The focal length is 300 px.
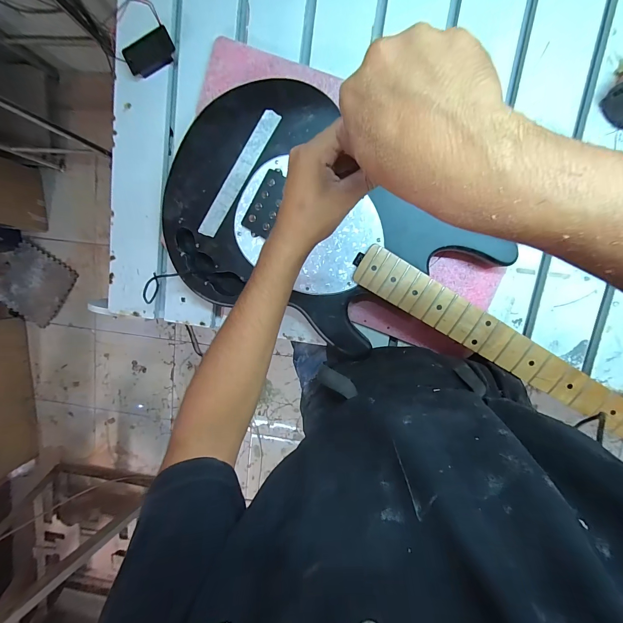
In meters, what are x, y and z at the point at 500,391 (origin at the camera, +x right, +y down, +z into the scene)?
(0.243, 0.103, 0.389)

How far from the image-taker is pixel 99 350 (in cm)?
147.0

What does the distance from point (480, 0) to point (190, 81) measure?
0.463 meters

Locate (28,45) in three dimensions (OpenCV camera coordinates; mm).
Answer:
(-1038, -976, 1113)

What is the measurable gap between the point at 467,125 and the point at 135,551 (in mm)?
348

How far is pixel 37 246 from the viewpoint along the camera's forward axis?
1.358 meters

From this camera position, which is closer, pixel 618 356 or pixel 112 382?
pixel 618 356

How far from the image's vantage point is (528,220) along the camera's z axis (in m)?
0.153

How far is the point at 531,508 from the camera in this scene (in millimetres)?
196

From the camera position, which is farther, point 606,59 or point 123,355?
point 123,355

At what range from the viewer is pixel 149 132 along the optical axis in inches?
19.65

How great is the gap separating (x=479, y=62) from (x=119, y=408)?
1.741 m

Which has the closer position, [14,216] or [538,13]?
[538,13]

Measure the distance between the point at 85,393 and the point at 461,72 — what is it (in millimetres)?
1951

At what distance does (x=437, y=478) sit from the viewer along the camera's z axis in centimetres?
22.5

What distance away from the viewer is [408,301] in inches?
17.32

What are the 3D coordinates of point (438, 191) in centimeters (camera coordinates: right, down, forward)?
(6.9, -6.5, 16.5)

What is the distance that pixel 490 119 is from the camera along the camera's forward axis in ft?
0.486

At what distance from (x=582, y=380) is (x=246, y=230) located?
532 millimetres

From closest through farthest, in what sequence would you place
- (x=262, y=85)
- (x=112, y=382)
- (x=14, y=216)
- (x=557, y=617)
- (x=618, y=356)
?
1. (x=557, y=617)
2. (x=262, y=85)
3. (x=618, y=356)
4. (x=14, y=216)
5. (x=112, y=382)

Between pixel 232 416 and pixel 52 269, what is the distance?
5.098ft

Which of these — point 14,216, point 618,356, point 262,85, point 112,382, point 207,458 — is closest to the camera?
point 207,458

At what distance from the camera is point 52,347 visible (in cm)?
146.4
